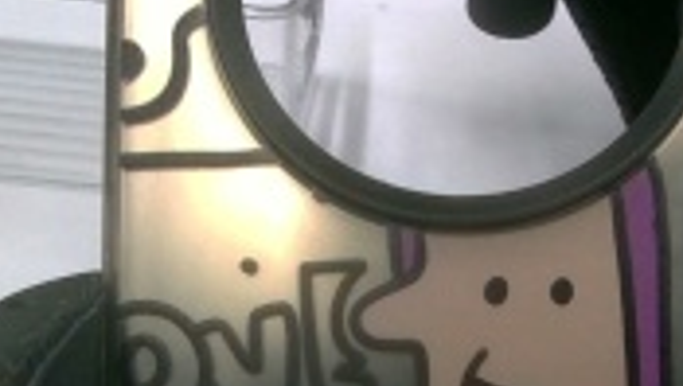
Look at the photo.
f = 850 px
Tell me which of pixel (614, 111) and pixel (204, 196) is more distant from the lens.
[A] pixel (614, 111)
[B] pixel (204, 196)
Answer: A
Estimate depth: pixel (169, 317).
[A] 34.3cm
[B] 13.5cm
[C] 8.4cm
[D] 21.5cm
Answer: C
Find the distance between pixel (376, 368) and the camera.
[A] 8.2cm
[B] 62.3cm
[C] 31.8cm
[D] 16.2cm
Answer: A
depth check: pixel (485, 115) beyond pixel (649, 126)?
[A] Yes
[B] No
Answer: A
